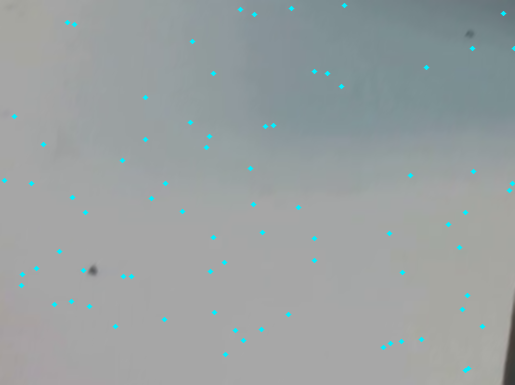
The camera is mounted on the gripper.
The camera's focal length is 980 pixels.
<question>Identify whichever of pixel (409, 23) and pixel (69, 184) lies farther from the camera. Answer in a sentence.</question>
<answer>Pixel (409, 23) is the more distant one.</answer>
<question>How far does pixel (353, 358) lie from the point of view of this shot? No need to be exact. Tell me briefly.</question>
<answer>Maybe 259 mm.</answer>
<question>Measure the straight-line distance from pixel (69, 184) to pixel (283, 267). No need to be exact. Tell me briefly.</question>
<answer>Around 75 mm, point to point.</answer>
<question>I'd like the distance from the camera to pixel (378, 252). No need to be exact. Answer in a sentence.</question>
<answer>Its depth is about 285 mm.</answer>
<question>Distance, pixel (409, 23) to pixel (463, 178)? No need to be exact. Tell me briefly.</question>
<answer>83 mm or so.</answer>
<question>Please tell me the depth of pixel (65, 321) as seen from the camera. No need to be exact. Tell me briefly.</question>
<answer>268 mm.</answer>
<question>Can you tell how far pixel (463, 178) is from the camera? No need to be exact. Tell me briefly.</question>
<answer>Looks like 305 mm.</answer>
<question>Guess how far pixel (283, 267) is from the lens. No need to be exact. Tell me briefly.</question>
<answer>281 mm from the camera.</answer>
